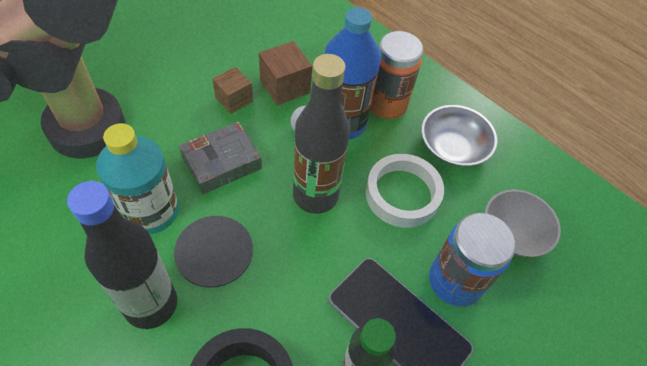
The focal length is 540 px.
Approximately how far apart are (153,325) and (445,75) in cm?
54.9

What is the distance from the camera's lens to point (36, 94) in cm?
75.4

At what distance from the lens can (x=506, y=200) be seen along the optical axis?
687 mm

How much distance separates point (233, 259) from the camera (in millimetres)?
634

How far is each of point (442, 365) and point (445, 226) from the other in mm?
178

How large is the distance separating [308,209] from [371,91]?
0.558ft

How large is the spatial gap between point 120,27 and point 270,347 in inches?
22.49

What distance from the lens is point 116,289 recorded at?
48.8 cm

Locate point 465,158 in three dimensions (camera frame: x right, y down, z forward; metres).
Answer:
(0.196, -0.034, 0.738)

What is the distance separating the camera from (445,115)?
76.1 centimetres

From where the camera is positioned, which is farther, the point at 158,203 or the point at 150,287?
the point at 158,203

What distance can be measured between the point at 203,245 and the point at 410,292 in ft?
0.826

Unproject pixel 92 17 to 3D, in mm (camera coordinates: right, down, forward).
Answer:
(-221, -158, 511)

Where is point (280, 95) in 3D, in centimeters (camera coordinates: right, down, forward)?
(-6.1, -12.4, 75.8)

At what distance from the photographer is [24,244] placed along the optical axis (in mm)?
631

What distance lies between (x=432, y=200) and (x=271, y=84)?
0.275 meters

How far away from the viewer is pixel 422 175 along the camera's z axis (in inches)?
28.08

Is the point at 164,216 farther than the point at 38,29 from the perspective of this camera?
Yes

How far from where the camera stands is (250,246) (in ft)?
2.115

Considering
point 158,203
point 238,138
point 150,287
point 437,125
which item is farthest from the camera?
point 437,125

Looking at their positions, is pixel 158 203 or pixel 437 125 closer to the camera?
pixel 158 203

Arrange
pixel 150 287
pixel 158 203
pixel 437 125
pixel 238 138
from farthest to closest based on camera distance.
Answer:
pixel 437 125, pixel 238 138, pixel 158 203, pixel 150 287

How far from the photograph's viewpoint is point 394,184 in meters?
0.712
